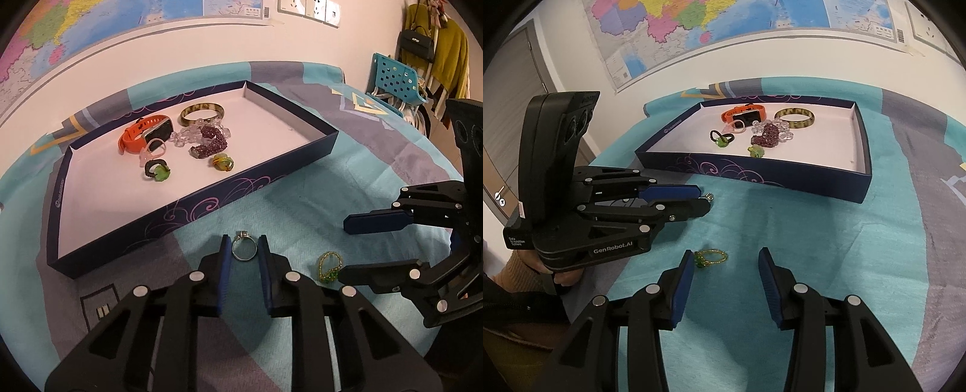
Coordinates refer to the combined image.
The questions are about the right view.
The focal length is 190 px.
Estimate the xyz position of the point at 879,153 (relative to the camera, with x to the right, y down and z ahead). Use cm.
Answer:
(18.2, -6.5, 15.6)

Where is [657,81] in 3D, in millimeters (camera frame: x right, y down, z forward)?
(-218, -405, 459)

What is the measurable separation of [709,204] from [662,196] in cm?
4.5

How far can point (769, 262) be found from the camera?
100 mm

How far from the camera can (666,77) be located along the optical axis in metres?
0.431

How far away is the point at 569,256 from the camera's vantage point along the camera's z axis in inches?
2.98

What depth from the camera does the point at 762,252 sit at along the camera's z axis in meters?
0.114

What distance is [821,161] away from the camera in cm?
17.2

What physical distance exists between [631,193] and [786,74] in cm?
36.7

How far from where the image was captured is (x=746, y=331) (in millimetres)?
96

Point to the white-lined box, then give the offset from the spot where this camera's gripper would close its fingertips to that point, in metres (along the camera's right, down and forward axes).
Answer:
(755, 172), offset (0.026, -0.070, 0.037)

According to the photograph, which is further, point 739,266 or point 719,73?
point 719,73

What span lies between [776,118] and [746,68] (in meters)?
0.214

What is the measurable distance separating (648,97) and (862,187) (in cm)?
67.5

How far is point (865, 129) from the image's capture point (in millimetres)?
144

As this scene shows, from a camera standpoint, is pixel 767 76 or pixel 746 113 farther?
pixel 767 76

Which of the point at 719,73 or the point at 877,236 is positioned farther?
the point at 719,73

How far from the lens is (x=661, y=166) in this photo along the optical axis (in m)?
0.242
